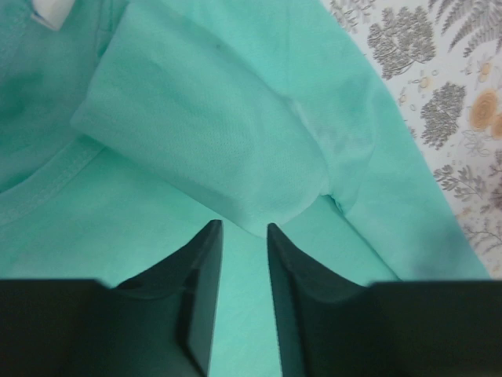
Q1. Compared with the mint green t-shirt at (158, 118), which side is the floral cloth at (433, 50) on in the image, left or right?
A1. right

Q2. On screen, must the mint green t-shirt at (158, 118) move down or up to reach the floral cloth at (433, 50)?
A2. up

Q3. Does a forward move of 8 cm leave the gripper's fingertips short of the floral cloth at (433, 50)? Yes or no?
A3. yes

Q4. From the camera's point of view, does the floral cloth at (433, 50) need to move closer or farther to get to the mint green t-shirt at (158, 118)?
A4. closer

